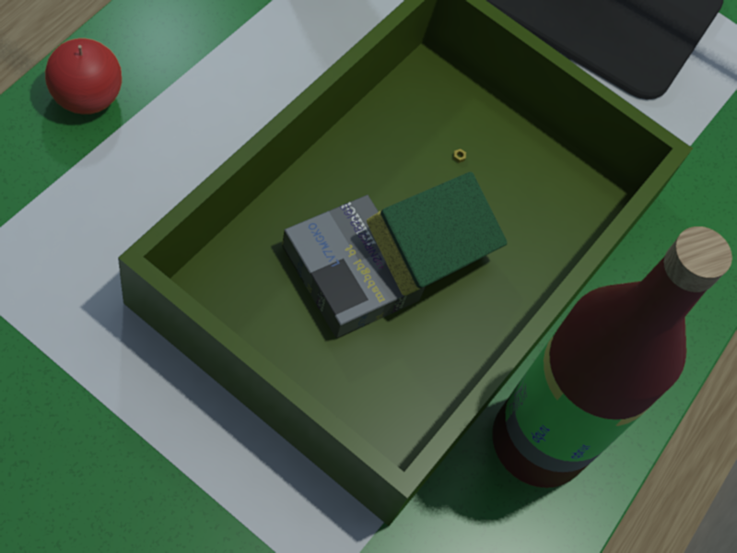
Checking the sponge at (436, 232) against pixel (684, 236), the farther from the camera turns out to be the sponge at (436, 232).
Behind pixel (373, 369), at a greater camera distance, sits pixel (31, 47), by 104.7 centimetres.
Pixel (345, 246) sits 85.5 centimetres from the camera.
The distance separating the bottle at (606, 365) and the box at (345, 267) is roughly 25.9 centimetres.
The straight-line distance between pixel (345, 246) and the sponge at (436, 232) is 7.2 centimetres.
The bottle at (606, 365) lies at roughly 64.9 centimetres from the camera.
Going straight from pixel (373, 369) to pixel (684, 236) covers 32.3 centimetres.
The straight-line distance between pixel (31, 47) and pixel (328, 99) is 116.9 centimetres.
